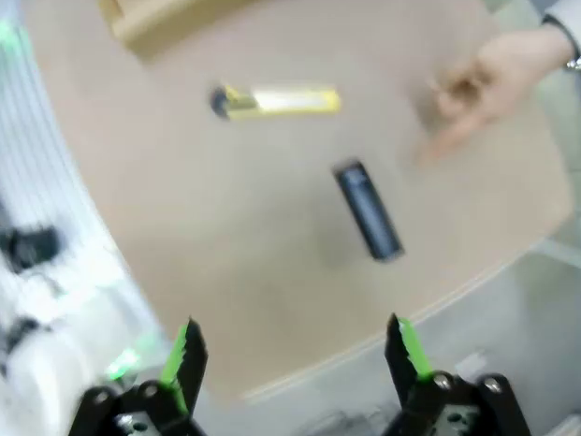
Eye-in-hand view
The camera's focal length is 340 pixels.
* **distance from camera to the surface at (522, 215):** 39.2 cm
* **the surface at (131, 122) z-depth:** 38.4 cm
* **the surface at (128, 84) range from camera:** 38.0 cm
